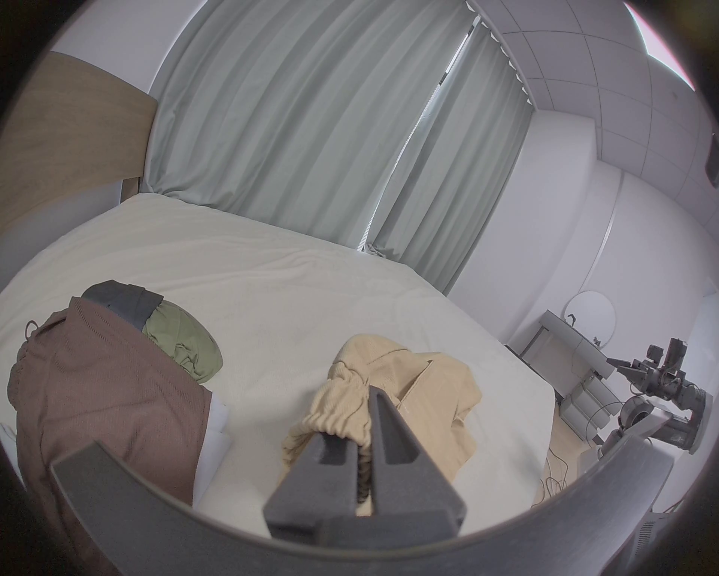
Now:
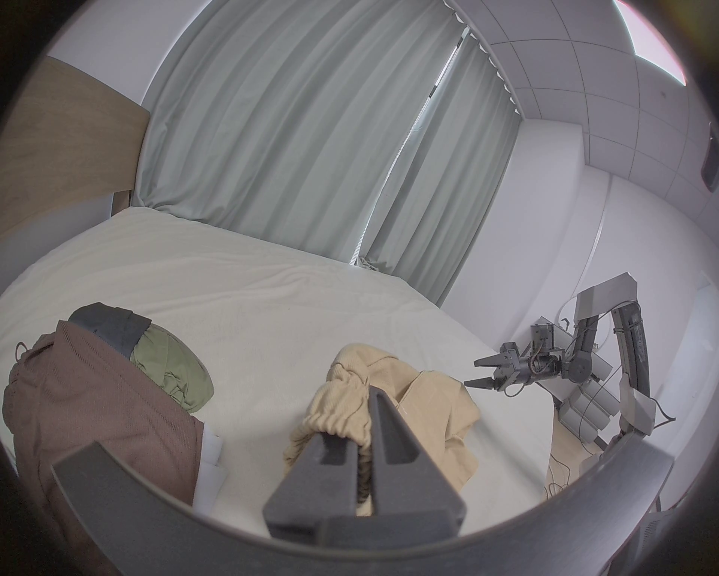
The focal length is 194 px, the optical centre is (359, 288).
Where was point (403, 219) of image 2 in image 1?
[411, 207]
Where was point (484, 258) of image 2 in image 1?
[492, 249]
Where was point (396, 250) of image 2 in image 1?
[403, 237]
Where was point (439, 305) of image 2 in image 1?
[446, 293]
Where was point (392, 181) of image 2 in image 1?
[401, 167]
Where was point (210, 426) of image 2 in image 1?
[218, 396]
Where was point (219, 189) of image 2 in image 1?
[228, 174]
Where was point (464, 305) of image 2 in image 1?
[470, 295]
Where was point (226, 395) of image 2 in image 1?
[234, 367]
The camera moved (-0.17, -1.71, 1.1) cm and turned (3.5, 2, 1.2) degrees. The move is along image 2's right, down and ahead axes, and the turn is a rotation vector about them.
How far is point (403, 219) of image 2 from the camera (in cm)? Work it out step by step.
Same point in image 1: (411, 207)
Lens distortion: small
Corrected for the turn = (411, 207) rotated by (-3.5, -2, -1.2) degrees = (401, 220)
Shift in x = 401 − 403 = -2 px, too small to triangulate
Estimated depth ≈ 142.5 cm
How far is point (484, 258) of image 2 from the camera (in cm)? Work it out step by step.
Same point in image 1: (492, 249)
Lens distortion: too large to triangulate
Estimated depth ≈ 190.6 cm
